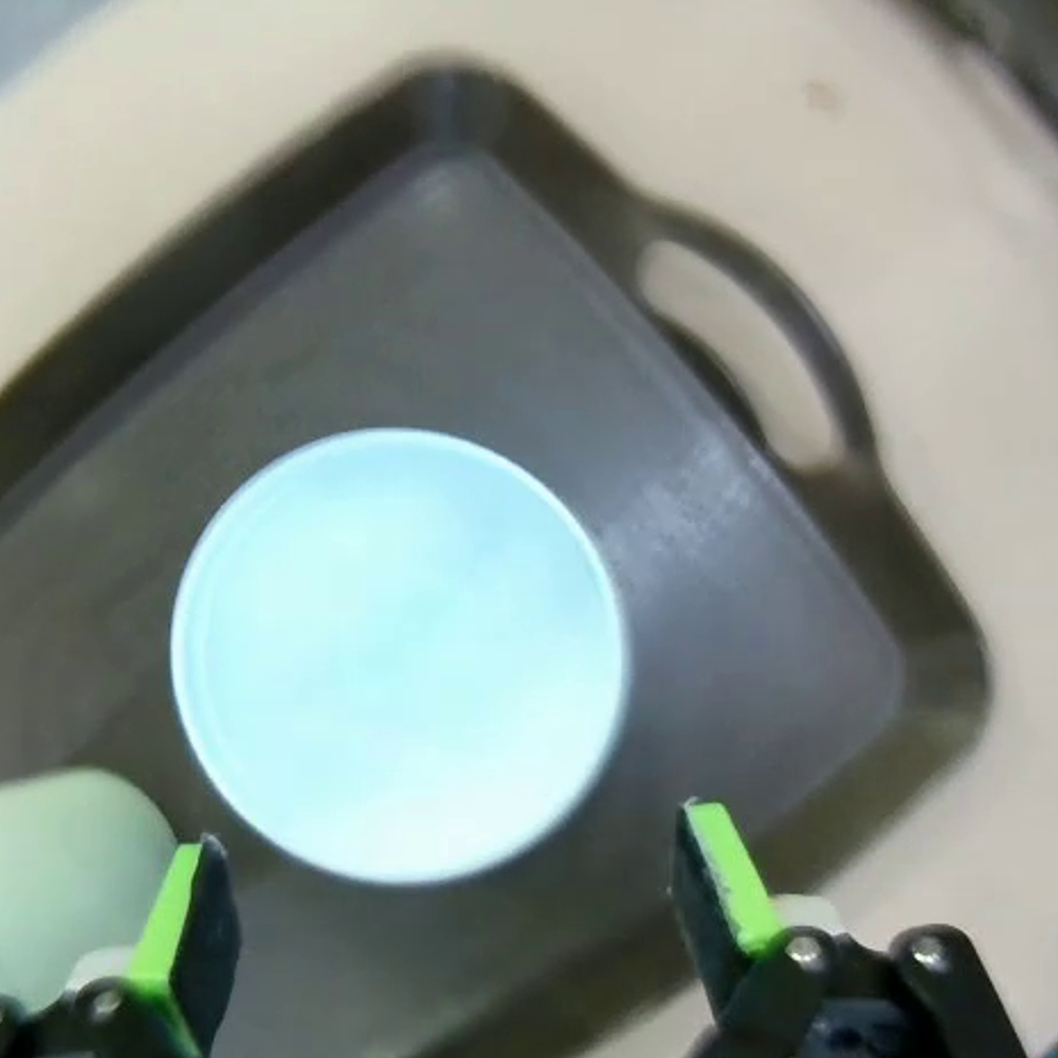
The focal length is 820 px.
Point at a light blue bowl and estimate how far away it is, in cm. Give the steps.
Location: (399, 654)
Edges: (171, 656), (626, 656)
Size in pixels = 626 - 171 = 455 px
Physical size ≈ 11.3 cm
Distance from the camera = focal length × physical size / size in pixels = 820 × 11.3 / 455 = 20.4 cm
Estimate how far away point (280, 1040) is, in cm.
25.6
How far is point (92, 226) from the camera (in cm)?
27.1
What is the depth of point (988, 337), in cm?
22.9
